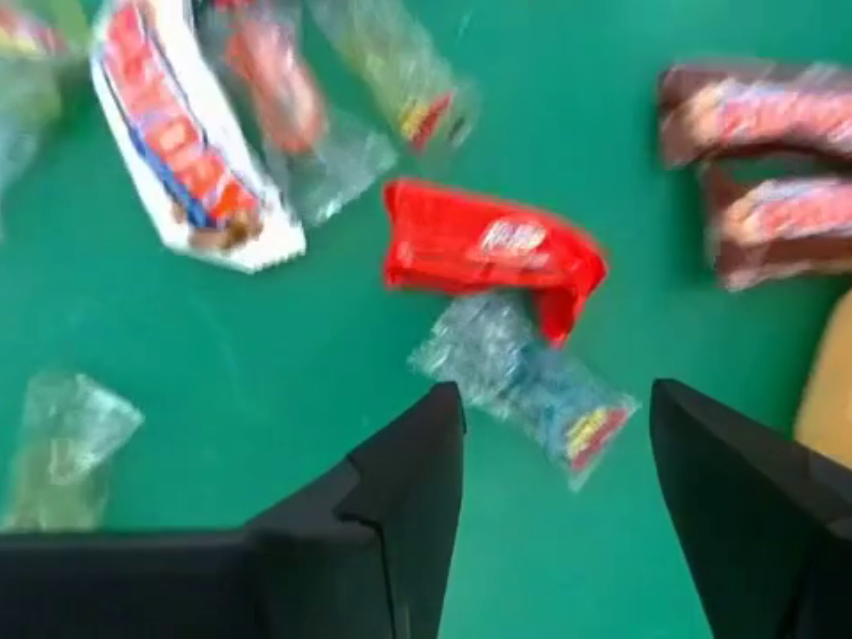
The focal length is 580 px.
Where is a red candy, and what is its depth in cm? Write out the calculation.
Pixel: (474, 242)
Opposite edges: (391, 222), (590, 293)
Span in the image = √((590 − 391)² + (293 − 222)²) = 211 px
Real span ≈ 6.9 cm
Depth = focal length × real span ÷ span in the image = 580 × 6.9 ÷ 211 = 19.0 cm
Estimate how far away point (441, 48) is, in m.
0.203
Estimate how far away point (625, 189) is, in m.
0.212
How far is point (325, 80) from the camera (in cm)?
19.5
